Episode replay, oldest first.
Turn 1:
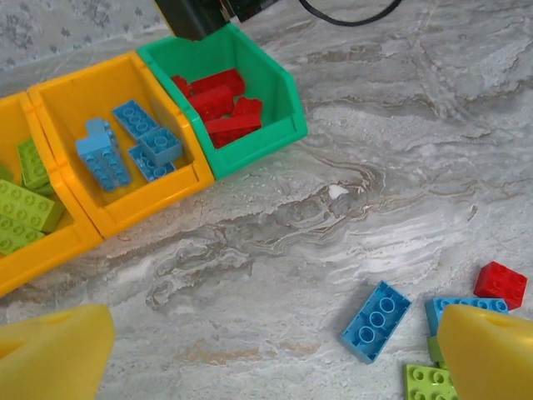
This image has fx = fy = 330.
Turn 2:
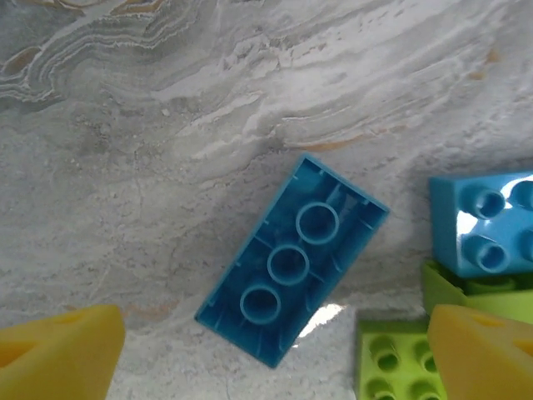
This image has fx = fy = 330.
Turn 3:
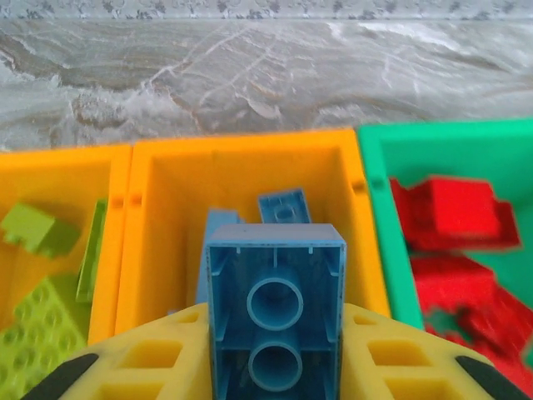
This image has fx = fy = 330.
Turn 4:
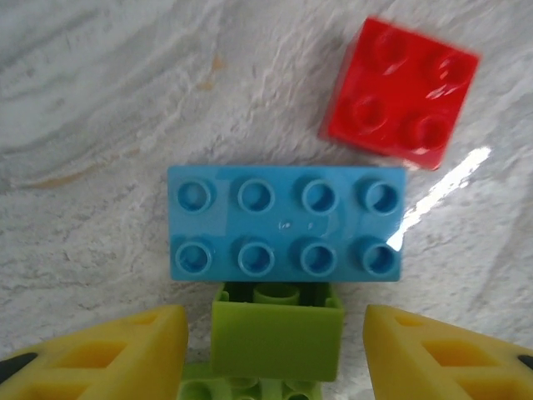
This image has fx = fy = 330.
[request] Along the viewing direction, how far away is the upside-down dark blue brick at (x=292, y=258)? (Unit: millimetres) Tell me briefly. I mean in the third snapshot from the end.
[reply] Looks like 109 mm.
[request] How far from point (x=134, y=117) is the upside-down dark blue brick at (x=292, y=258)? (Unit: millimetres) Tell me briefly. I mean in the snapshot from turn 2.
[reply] Just about 77 mm.
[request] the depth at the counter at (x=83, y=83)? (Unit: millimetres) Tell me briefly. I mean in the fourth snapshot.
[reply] About 101 mm from the camera.
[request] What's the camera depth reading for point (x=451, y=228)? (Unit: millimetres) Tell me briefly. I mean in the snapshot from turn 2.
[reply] 104 mm or so.
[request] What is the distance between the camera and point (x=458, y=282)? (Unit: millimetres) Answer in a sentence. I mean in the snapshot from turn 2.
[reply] The depth is 104 mm.
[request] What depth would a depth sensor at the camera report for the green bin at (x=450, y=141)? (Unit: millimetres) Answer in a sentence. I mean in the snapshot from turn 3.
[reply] Its depth is about 176 mm.
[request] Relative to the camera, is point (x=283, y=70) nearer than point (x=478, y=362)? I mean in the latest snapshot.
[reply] no
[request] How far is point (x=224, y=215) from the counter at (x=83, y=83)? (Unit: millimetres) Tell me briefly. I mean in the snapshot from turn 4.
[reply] Close to 63 mm.
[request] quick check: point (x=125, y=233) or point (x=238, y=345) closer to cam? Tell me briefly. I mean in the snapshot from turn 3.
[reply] point (x=238, y=345)
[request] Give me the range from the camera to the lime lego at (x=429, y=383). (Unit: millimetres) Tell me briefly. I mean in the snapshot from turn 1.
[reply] Maybe 261 mm.
